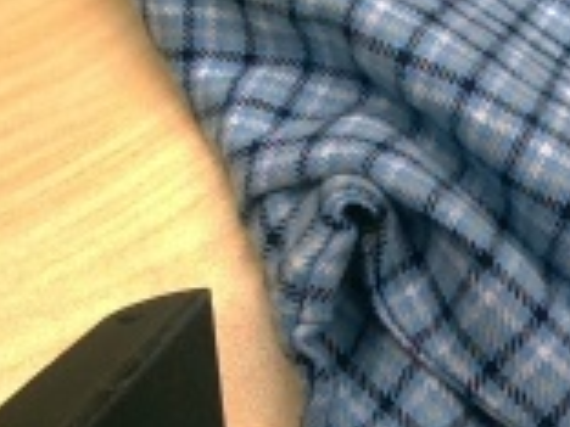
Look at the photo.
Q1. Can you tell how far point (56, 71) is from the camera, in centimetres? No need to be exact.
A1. It's about 16 cm away.

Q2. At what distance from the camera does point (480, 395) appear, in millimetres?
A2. I'd estimate 109 mm.

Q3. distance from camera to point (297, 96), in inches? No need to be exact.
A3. About 5 in.

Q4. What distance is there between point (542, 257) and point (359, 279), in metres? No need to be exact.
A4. About 0.03 m.

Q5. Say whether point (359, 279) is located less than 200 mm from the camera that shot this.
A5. yes

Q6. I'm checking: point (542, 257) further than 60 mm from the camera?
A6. yes

